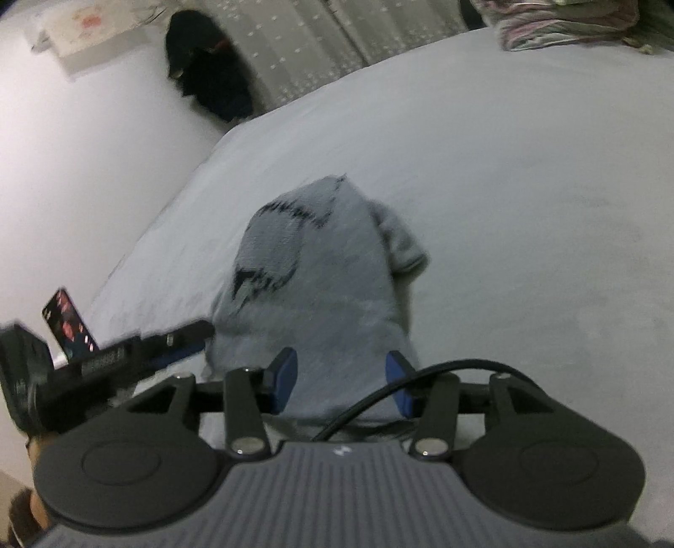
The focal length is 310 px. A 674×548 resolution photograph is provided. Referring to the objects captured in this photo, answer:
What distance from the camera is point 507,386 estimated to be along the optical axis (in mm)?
78

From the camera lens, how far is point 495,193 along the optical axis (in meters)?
0.257

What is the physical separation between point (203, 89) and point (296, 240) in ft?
8.098

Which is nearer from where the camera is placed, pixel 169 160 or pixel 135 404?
pixel 135 404

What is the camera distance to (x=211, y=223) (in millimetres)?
640

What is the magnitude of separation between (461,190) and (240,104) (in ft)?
8.023

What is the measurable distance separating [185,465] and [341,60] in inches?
102.77

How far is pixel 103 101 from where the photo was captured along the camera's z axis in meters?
1.371

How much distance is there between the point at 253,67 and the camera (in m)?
2.076

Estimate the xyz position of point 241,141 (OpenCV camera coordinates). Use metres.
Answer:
(-0.428, -0.598, 1.201)

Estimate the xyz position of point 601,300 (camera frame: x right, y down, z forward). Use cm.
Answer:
(16.2, 1.2, 14.6)

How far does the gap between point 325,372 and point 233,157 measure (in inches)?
41.58

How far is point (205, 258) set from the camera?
20.53 inches

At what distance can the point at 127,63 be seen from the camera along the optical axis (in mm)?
1468

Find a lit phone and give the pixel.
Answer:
[70, 325]

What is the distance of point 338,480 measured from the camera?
0.156ft

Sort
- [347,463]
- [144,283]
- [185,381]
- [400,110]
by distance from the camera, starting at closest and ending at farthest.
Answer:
[347,463] < [185,381] < [400,110] < [144,283]

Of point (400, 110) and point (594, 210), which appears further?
point (400, 110)
